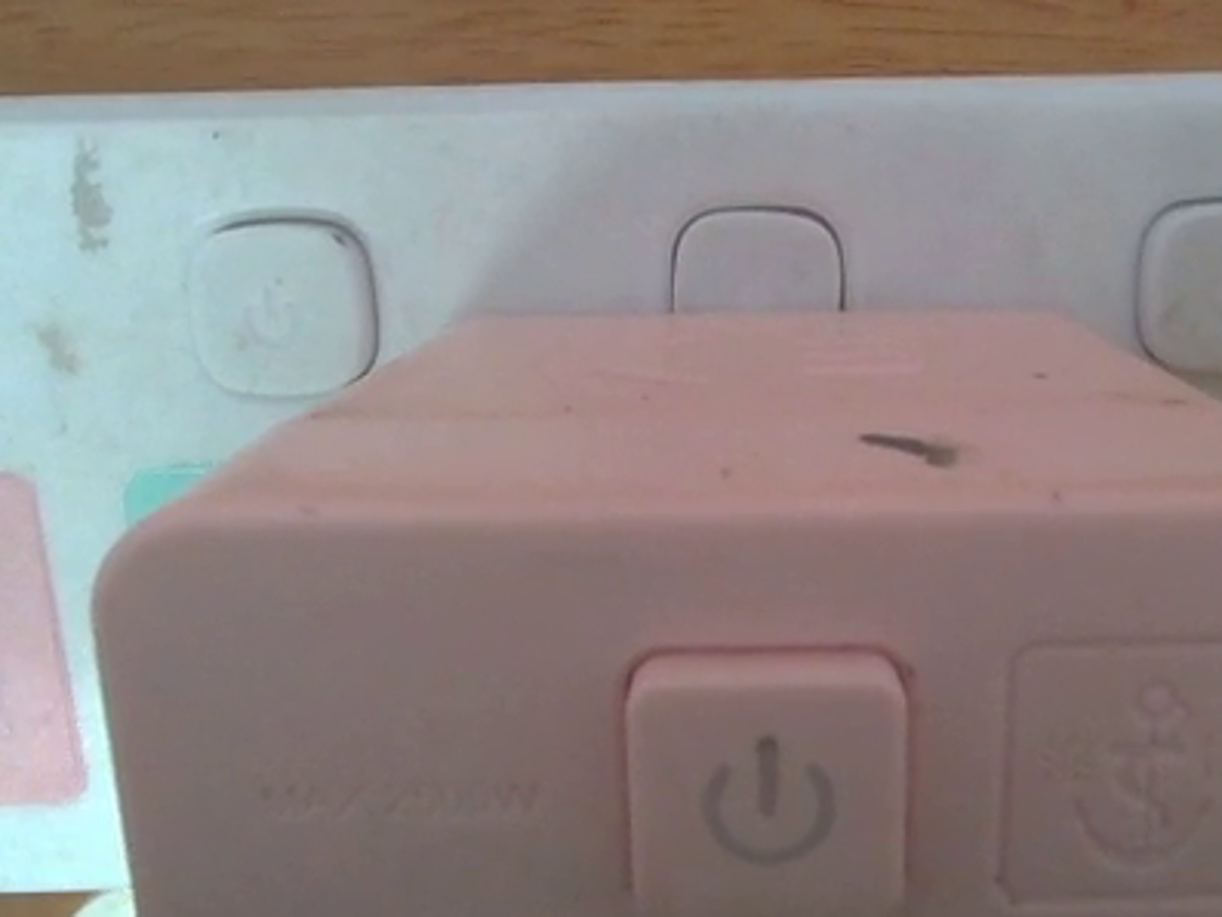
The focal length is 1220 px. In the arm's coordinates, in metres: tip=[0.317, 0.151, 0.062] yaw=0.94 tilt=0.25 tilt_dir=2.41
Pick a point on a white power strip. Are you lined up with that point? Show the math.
White power strip: at (87, 293)
Going straight down, the gripper lands at: (774, 869)
Offset right in the picture: about -0.060 m
Offset up in the picture: about 0.044 m
Picture right, in the arm's axes = (cos(yaw), sin(yaw)) = (cos(0.94), sin(0.94)) = (0.590, 0.808)
Picture up, in the arm's axes = (-sin(yaw), cos(yaw)) = (-0.808, 0.590)
Move = offset right * picture right + offset up * picture up = -0.060 * (0.590, 0.808) + 0.044 * (-0.808, 0.590) = (-0.071, -0.023) m
Goal = tip + move = (0.317, 0.151) + (-0.071, -0.023) = (0.246, 0.128) m
Length of the move = sqrt((-0.071)^2 + (-0.023)^2) = 0.075 m
Lined up (within 0.02 m)? 0.075 >= 0.02, so no
